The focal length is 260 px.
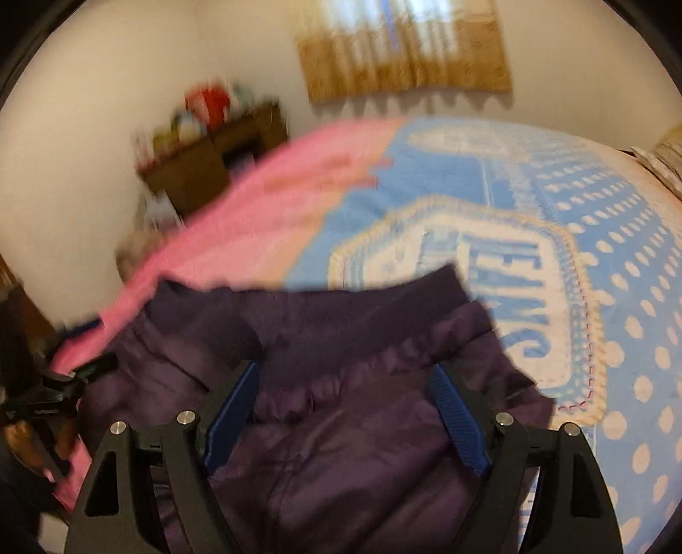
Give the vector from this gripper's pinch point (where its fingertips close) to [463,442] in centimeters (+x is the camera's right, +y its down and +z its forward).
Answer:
(3.9, 1.3, -5.9)

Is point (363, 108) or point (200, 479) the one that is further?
point (363, 108)

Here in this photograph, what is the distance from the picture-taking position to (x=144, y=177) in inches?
50.90

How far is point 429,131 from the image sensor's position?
2.227 ft

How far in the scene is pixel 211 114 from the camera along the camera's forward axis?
1.462 meters

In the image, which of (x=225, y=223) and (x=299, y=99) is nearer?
(x=225, y=223)

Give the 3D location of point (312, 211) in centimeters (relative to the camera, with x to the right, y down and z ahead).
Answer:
(-5.2, -13.5, 42.3)

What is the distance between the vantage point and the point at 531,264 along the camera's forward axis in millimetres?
241

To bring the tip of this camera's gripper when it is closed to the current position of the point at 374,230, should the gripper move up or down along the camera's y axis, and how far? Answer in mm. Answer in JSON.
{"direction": "up", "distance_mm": 121}

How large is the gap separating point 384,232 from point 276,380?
0.244 m

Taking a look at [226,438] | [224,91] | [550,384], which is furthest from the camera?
[224,91]

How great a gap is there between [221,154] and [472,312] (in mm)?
1748

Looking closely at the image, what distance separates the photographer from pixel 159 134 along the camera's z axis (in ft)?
4.031

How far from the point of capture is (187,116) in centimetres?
132.3

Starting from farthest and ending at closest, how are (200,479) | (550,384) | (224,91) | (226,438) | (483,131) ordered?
(224,91) → (483,131) → (550,384) → (226,438) → (200,479)

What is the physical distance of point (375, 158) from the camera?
1.809ft

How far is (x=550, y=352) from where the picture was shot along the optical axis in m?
0.174

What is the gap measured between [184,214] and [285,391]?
1.725m

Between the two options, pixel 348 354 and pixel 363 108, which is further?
pixel 363 108

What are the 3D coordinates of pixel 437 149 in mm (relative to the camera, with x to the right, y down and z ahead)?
(228, -346, 538)

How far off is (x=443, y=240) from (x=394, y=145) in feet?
1.437

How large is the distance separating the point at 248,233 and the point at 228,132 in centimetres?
149.5

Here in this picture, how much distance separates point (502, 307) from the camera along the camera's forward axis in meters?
0.218

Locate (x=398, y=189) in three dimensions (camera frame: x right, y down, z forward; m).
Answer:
(0.092, -0.174, 0.413)

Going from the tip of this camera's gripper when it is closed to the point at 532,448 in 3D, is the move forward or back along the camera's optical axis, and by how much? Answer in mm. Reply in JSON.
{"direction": "back", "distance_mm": 77}

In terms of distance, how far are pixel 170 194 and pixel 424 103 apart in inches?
70.23

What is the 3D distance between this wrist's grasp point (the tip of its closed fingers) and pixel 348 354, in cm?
3.2
